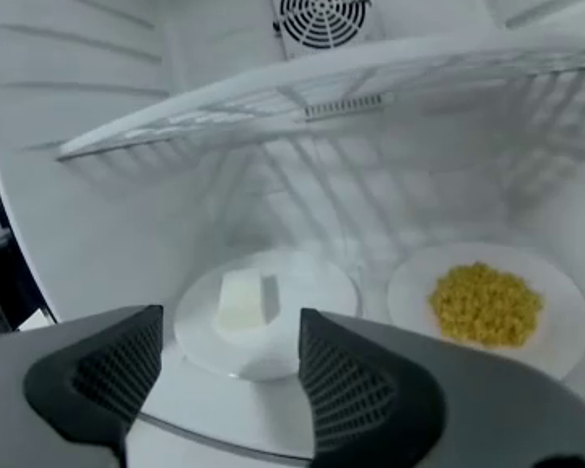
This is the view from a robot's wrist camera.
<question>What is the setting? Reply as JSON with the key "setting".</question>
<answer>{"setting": "inside of a refrigerator"}</answer>
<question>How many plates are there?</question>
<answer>Two plates</answer>
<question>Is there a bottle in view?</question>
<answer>No, there is no bottle in view.</answer>
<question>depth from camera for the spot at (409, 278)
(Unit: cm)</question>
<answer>Somewhere near 20.7 cm.</answer>
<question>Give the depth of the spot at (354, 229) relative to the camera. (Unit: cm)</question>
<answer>28.0 cm, roughly.</answer>
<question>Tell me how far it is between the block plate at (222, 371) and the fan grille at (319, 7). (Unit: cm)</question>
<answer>About 31.0 cm apart.</answer>
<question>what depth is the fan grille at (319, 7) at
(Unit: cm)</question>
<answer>I'd say 17.0 cm.</answer>
